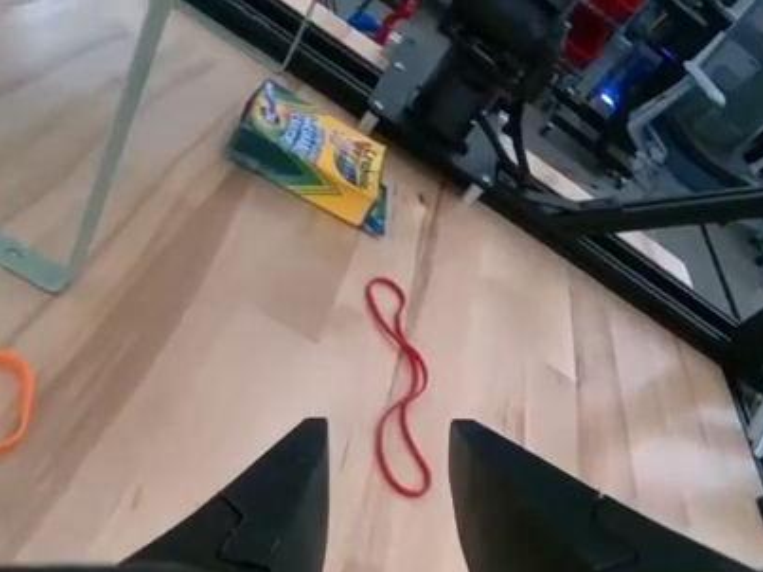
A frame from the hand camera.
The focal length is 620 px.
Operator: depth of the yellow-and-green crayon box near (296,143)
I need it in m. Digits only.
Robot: 0.396
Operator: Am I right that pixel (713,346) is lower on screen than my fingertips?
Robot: no
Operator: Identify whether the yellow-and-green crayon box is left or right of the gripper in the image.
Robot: left
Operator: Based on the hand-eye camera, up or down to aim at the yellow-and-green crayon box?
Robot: up
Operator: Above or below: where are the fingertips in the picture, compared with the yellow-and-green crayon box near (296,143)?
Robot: below
